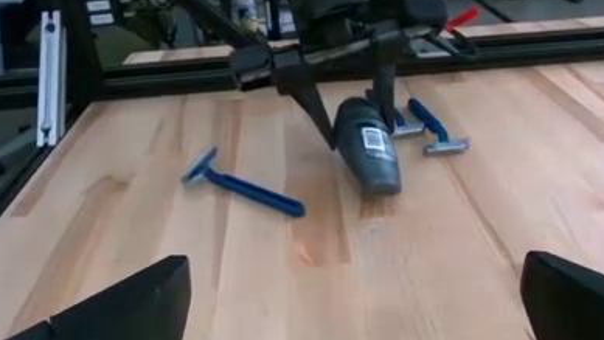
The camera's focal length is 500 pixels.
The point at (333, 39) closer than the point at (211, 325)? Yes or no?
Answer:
No.
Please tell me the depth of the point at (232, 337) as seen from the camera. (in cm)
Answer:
Roughly 28.3 centimeters.
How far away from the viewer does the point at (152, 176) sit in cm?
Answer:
Its depth is about 45.0 centimeters.
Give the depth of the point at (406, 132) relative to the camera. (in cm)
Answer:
Maybe 47.5 centimeters.
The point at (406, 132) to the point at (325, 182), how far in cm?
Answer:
They're about 10.7 centimeters apart.
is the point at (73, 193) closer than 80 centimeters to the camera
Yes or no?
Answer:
Yes.
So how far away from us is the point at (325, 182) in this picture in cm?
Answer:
About 41.8 centimeters from the camera.
